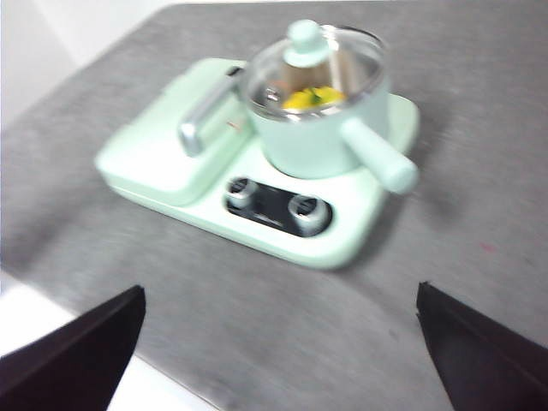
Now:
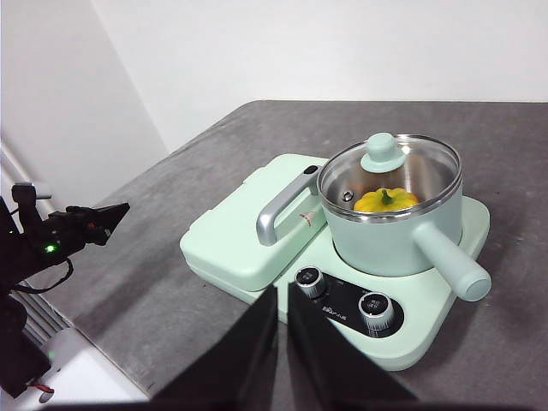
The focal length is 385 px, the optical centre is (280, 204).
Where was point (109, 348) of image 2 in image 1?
[36, 280]
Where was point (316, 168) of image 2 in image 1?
[239, 68]
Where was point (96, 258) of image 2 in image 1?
[6, 189]
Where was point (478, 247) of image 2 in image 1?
[405, 144]
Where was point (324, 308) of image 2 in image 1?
[257, 215]
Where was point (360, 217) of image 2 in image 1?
[288, 116]
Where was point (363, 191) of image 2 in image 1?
[290, 90]
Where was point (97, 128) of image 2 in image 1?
out of view
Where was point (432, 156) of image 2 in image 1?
[359, 49]
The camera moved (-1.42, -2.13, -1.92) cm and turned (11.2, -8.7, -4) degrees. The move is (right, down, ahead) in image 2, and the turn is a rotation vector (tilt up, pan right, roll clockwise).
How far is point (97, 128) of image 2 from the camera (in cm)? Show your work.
Same point in image 1: out of view, so can't triangulate
Depth ~ 154.3 cm
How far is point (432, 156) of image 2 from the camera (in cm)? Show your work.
Same point in image 1: (359, 49)
Lens distortion: small
Corrected for the turn = (359, 49) rotated by (-11.2, 8.7, 4) degrees = (424, 134)
Disparity in y = 134 - 156 = -22 px
Pixels from centre = 134 - 204 = -70 px
Depth = (focal length * move down - pixels from centre * move ahead) / disparity = (385 * (-2.13) - (-70) * (-1.92)) / (-22) = (-820.05 - 134.4) / (-22) = -954.45 / (-22) = 43.4 cm
